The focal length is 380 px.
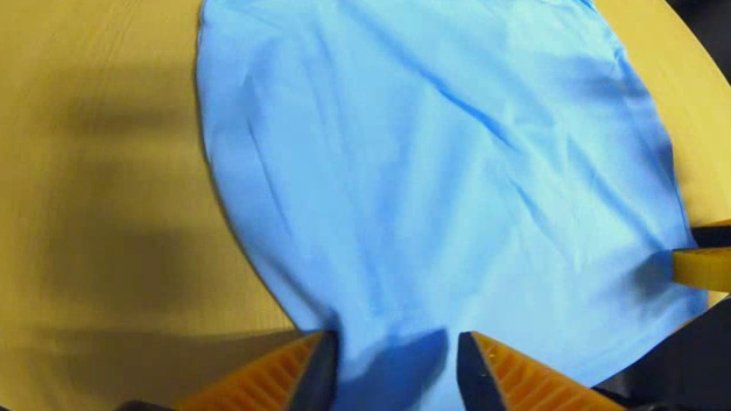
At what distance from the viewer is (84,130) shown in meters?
0.148

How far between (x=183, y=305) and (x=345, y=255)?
72 mm

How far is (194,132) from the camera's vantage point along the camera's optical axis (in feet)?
0.530

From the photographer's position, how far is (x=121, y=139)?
0.498 feet

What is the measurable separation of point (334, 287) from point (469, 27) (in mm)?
213

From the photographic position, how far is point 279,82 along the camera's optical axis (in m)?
0.178

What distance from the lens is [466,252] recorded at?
164 millimetres

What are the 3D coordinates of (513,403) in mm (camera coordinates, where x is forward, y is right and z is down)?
(86, 40, 65)

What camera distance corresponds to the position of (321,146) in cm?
17.0

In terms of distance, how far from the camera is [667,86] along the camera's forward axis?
0.290 m

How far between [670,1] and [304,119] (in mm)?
982

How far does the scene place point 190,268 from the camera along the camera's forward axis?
140 millimetres

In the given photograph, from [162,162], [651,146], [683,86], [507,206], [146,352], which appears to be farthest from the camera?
[683,86]

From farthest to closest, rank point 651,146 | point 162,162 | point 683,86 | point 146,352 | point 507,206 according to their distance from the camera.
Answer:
1. point 683,86
2. point 651,146
3. point 507,206
4. point 162,162
5. point 146,352

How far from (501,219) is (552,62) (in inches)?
6.24

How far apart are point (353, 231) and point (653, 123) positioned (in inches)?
10.79

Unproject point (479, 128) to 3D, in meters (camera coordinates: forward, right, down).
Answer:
(0.192, 0.062, -0.047)

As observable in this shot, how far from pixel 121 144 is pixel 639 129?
346 mm

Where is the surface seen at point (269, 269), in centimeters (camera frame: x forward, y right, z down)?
(14.6, -3.9, 3.0)

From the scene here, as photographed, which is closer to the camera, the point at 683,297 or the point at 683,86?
the point at 683,297

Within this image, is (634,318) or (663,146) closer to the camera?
(634,318)

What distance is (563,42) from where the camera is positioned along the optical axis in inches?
9.87

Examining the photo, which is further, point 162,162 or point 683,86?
point 683,86
